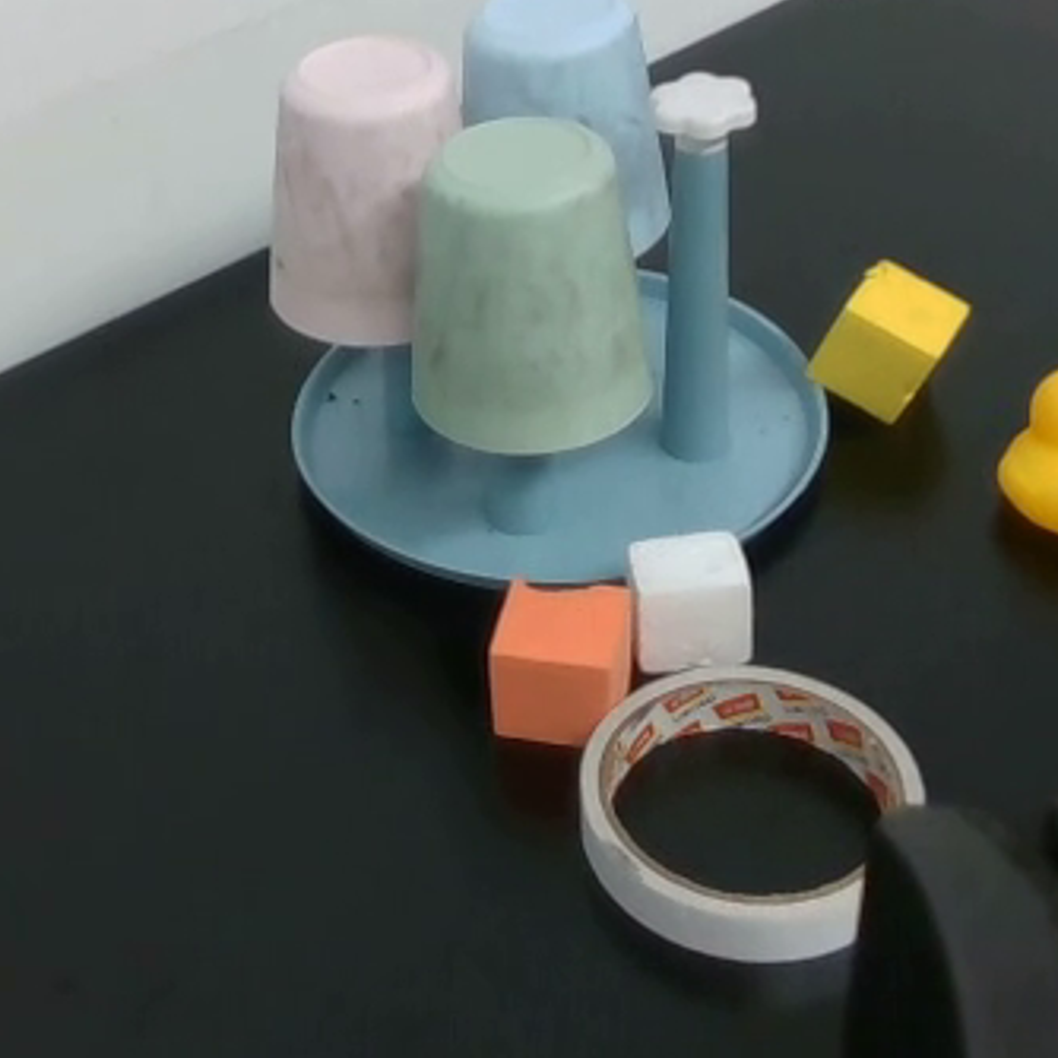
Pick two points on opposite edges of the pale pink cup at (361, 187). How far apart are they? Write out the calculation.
True size ≈ 10.8 cm
Edges: (346, 345), (376, 36)
Size in pixels = √((376 − 346)² + (345 − 36)²) = 310 px
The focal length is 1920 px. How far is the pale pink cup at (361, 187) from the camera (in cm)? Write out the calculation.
Depth = focal length × true size ÷ size in pixels = 1920 × 10.8 ÷ 310 = 66.9 cm
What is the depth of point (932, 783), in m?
0.567
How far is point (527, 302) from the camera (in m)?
0.579
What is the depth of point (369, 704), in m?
0.610
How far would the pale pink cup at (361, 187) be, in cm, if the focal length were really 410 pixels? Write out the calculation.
Depth = focal length × true size ÷ size in pixels = 410 × 10.8 ÷ 310 = 14.3 cm
